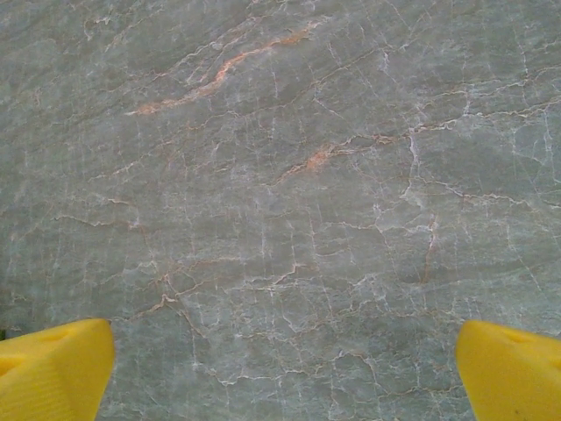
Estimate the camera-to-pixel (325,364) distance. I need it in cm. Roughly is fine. about 21 centimeters
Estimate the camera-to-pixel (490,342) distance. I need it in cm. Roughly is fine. about 8 centimeters
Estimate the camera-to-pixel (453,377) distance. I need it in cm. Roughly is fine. about 18 centimeters
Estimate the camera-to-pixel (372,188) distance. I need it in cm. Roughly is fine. about 22 centimeters
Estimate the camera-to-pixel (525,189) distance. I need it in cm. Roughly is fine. about 19 centimeters
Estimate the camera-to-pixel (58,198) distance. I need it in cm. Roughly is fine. about 32 centimeters
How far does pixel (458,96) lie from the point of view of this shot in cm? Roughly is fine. about 21 centimeters
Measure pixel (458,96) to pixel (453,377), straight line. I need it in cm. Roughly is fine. about 16 centimeters
